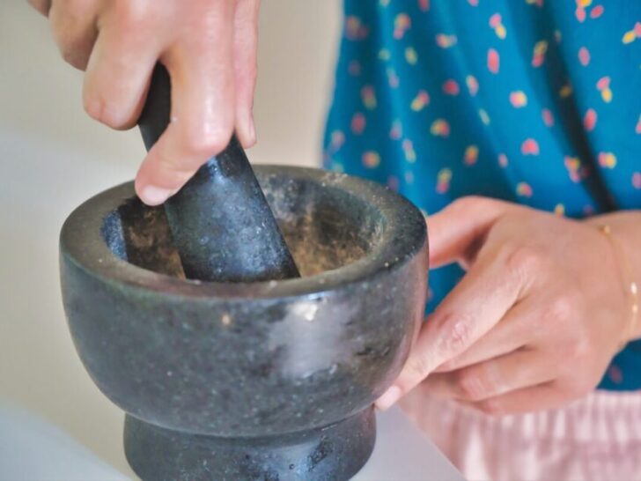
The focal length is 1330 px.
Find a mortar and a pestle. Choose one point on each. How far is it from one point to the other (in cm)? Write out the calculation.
Mortar: pixel (247, 335), depth ≈ 44.2 cm
Pestle: pixel (217, 208), depth ≈ 49.5 cm
Offset in the image plane ≈ 4.6 cm
Depth offset = 49.5 − 44.2 = 5.3 cm
Straight-line distance = √(offset in the image plane² + depth offset²) = √(4.6² + 5.3²) = 7.0 cm
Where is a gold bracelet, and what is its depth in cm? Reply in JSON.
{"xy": [625, 282], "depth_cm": 62.8}
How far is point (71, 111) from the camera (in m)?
0.778
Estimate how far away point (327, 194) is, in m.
0.539
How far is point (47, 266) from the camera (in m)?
0.633
